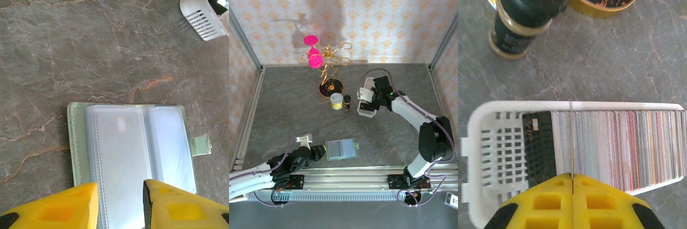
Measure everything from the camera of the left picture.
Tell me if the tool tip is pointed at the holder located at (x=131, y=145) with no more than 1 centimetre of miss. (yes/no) No
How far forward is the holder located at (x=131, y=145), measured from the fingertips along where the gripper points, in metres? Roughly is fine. About 0.07 metres
